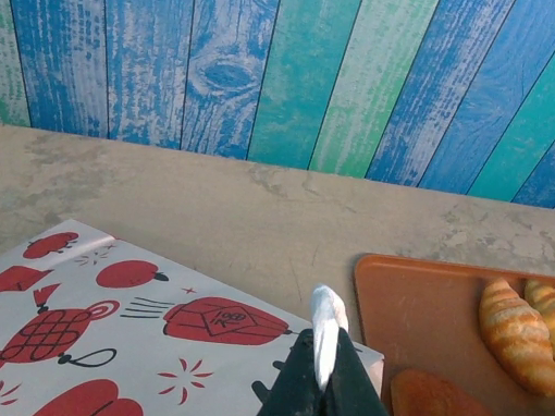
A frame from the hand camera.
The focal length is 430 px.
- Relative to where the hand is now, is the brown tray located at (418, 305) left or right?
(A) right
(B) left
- (A)
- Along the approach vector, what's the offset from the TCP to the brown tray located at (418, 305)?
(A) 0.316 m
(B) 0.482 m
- (A)
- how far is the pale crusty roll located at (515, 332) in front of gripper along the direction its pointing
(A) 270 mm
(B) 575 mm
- (A)
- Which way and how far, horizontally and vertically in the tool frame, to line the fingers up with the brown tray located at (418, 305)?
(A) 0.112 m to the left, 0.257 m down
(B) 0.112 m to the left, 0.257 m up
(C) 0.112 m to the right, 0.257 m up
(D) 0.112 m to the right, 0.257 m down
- (D)
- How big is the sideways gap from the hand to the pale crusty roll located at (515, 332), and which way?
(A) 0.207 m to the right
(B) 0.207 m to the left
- (A)
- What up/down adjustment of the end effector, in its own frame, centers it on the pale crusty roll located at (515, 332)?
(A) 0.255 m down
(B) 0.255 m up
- (A)
